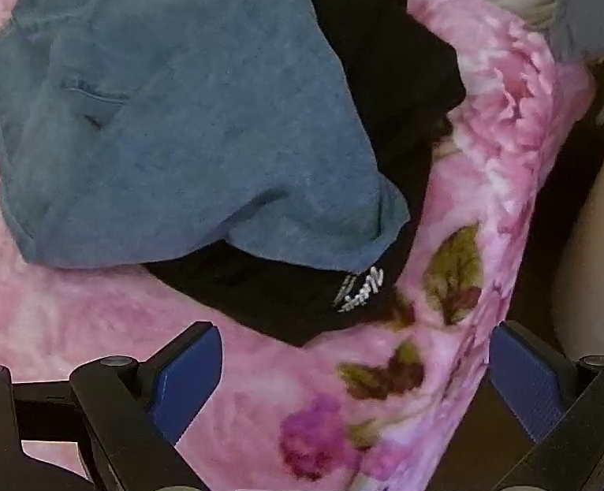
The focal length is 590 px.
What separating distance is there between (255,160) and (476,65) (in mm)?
249

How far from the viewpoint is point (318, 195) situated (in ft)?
1.183

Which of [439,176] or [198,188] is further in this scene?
[439,176]

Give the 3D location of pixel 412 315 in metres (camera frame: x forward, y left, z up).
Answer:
(0.433, -0.082, -0.053)

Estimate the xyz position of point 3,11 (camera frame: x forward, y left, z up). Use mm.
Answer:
(656, 396, 292)

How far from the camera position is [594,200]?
62.6 centimetres

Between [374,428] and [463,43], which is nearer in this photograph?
[374,428]

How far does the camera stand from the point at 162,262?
469mm

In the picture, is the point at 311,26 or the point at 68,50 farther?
the point at 68,50

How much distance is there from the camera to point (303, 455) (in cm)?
40.8

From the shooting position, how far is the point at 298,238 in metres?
0.369

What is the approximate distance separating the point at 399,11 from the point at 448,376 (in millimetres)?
286

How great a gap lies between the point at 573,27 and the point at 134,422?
53.6 centimetres

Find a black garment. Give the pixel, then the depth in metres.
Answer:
(390, 54), 0.427 metres

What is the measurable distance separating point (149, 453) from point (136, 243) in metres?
0.366

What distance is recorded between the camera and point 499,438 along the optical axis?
2.856 ft

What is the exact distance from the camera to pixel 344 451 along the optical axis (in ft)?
1.331

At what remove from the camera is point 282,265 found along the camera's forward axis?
42.9 centimetres
